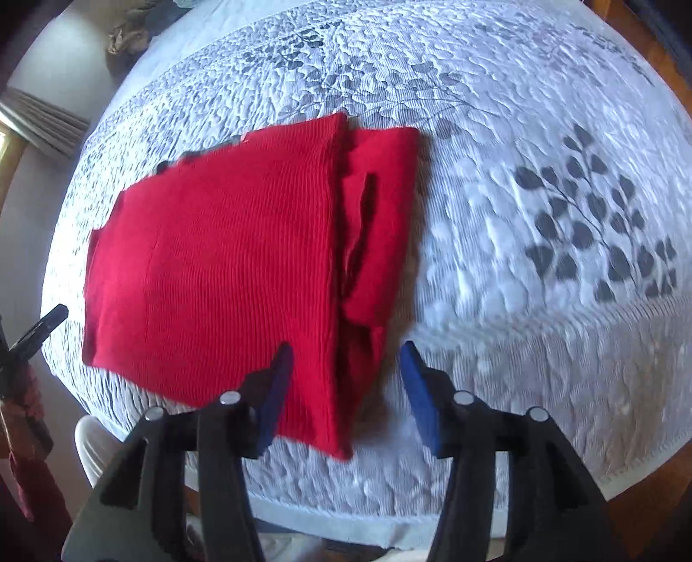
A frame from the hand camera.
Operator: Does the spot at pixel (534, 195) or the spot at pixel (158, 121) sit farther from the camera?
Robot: the spot at pixel (158, 121)
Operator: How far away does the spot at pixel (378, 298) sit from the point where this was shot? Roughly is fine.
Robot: 16 centimetres
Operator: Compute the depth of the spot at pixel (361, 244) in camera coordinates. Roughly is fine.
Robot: 16 centimetres
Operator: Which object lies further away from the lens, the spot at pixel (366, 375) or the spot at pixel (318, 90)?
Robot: the spot at pixel (318, 90)
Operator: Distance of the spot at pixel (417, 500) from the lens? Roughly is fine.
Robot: 14 centimetres
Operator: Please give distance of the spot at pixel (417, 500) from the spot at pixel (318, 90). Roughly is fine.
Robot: 40 centimetres
